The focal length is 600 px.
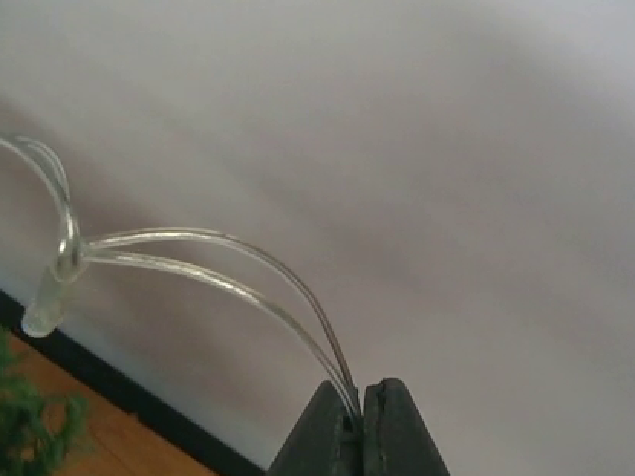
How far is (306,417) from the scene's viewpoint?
0.263ft

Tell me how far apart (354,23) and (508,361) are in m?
0.191

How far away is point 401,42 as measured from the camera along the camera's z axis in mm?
235

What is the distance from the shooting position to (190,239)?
0.365 m

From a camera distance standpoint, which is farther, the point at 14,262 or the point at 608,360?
the point at 14,262

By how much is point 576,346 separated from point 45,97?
316 mm

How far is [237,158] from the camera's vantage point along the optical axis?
0.309 m

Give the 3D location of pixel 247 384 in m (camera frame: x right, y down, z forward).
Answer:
(-0.049, 0.103, 0.434)

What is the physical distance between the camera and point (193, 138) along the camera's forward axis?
31.4 centimetres

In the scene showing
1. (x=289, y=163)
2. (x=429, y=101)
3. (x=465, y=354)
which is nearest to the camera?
(x=429, y=101)

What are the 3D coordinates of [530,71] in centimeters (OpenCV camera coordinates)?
(8.1, -6.4, 22.0)

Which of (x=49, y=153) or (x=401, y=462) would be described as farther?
(x=49, y=153)

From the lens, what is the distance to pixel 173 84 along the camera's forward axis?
0.981 feet

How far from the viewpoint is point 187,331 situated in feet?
1.391

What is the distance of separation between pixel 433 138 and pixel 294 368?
0.660 feet

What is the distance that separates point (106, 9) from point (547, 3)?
0.205 m

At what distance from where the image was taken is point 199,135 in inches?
12.26

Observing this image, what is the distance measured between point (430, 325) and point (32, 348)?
1.056 ft

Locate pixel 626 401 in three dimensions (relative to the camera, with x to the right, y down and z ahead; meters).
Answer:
(0.156, 0.083, 0.297)

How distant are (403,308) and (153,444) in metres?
0.252

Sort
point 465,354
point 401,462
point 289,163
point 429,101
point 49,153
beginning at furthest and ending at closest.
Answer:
point 49,153 → point 465,354 → point 289,163 → point 429,101 → point 401,462

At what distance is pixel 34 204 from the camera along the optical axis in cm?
41.2

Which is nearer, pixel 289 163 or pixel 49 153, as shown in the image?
pixel 289 163
